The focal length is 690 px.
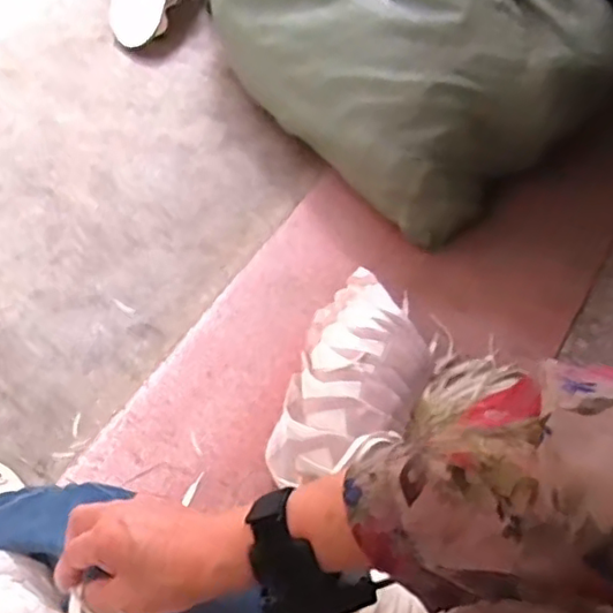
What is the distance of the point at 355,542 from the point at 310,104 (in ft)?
3.22

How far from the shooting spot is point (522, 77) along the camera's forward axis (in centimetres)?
109.0

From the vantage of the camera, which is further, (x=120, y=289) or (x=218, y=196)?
(x=218, y=196)

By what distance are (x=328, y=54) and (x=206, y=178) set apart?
0.32 meters

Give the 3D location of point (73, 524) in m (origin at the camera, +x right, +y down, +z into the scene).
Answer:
(-0.155, 0.145, 0.440)

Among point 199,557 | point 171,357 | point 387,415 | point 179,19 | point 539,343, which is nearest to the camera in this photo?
point 199,557

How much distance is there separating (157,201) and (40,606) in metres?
0.89

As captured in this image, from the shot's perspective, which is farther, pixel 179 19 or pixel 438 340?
pixel 179 19

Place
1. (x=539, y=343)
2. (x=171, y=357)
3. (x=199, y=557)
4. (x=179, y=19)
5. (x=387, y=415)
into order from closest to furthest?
(x=199, y=557), (x=387, y=415), (x=171, y=357), (x=539, y=343), (x=179, y=19)

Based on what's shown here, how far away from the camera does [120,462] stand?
0.92 metres

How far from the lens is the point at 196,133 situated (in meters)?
1.37

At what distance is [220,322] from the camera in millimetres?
1090

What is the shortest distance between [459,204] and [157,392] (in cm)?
58.4

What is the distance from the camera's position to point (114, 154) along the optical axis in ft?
4.24

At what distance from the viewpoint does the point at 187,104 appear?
141.2 cm

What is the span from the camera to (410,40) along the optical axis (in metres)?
1.13

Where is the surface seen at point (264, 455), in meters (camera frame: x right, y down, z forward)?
(-0.060, 0.209, 0.954)

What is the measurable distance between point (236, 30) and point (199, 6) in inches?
15.06

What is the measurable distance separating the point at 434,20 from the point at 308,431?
0.68 m

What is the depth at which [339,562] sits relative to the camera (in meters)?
0.37

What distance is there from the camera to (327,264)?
1.20 metres

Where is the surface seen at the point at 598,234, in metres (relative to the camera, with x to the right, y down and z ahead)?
(0.525, -0.128, 1.313)

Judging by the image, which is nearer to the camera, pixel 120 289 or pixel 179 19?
pixel 120 289
